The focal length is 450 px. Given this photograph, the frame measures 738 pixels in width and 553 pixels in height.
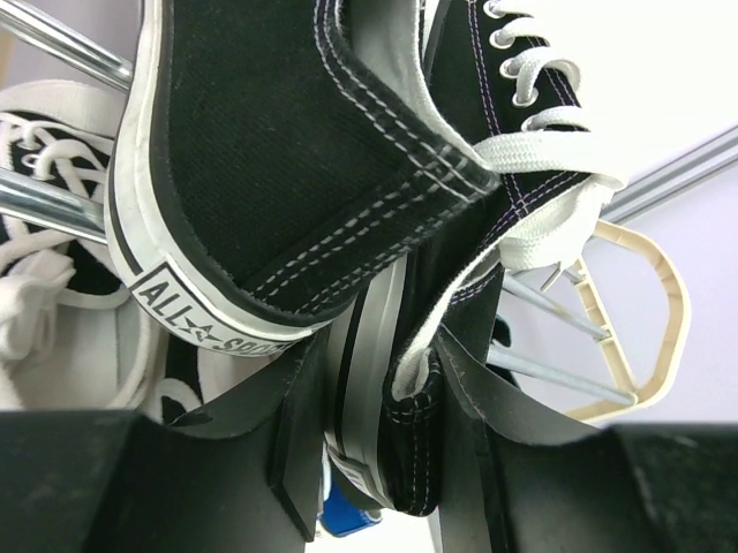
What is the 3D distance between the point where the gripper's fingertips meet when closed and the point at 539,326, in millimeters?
530

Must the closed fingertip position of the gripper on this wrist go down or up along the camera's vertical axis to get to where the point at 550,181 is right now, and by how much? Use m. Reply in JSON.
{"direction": "up", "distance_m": 0.045}

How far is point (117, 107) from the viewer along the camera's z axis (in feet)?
0.87

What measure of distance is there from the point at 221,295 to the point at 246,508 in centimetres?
3.9

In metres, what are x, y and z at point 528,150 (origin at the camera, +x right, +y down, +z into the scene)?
(0.042, -0.035, 0.122)

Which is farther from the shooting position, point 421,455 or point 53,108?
point 53,108

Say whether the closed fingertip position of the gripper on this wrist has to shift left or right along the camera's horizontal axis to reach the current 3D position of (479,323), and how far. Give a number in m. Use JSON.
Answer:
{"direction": "right", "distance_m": 0.034}

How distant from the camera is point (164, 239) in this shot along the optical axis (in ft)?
0.28

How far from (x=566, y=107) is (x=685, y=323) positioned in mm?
300

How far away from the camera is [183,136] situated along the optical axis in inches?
3.27

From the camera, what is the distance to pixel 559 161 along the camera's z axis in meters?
0.12

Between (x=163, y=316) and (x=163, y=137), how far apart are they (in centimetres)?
3.6

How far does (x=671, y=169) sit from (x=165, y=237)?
0.61 m

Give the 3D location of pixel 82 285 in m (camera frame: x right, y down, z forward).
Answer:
(-0.129, 0.003, 0.197)

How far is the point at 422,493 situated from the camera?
11.1 centimetres

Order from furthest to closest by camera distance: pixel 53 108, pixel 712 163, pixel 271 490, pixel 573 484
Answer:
pixel 712 163
pixel 53 108
pixel 271 490
pixel 573 484

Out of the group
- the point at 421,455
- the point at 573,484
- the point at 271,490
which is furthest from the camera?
the point at 421,455

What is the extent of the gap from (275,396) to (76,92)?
264 mm

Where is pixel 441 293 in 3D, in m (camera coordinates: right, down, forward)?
(0.018, 0.004, 0.123)

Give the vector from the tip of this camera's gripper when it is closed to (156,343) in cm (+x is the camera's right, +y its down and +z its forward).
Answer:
(-9.4, 0.9, 4.2)

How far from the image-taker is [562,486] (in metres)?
0.04

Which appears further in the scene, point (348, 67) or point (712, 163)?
point (712, 163)

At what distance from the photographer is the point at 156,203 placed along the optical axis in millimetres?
85

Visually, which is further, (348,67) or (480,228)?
(480,228)

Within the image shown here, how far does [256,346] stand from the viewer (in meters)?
0.10

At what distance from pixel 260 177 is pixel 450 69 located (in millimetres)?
91

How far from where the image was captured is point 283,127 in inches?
3.08
